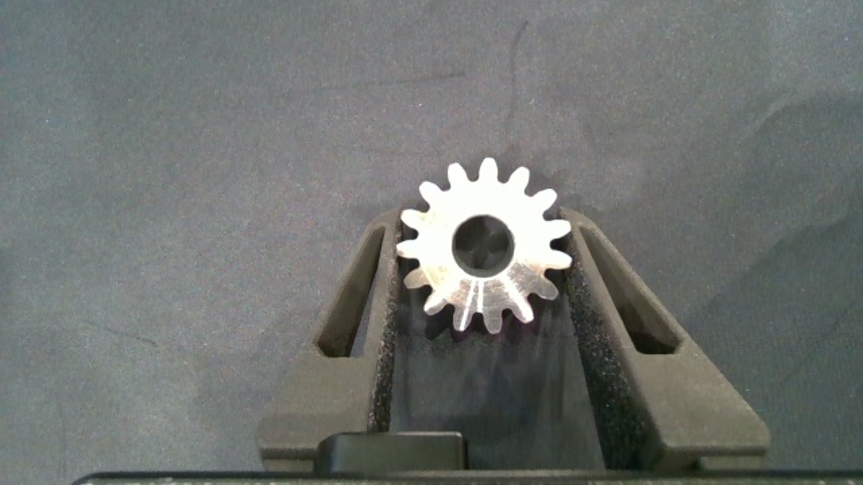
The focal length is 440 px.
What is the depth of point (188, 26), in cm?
13.7
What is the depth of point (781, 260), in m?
0.12
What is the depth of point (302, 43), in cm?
13.4
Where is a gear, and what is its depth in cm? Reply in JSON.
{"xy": [483, 276], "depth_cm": 10.7}
